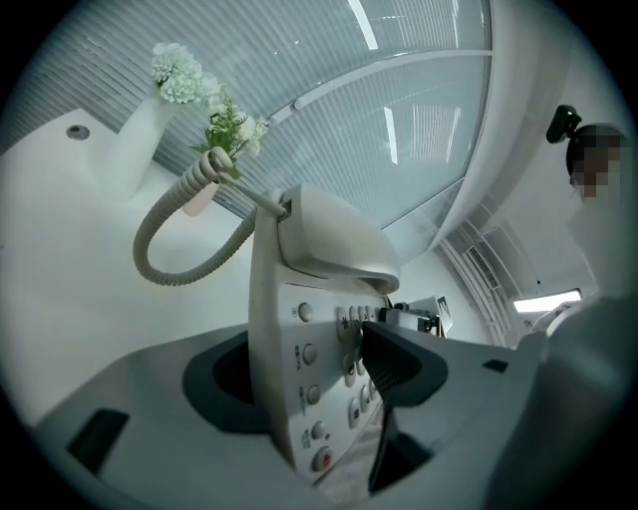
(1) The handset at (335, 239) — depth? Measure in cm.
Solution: 6.9 cm
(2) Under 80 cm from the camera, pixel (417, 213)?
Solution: no
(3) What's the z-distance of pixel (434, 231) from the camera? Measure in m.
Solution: 1.839 m
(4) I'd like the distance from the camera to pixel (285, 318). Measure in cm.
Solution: 5.6 cm
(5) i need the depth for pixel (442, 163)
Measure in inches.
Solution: 28.9 in
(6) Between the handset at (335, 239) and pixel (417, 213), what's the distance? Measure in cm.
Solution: 142.5 cm
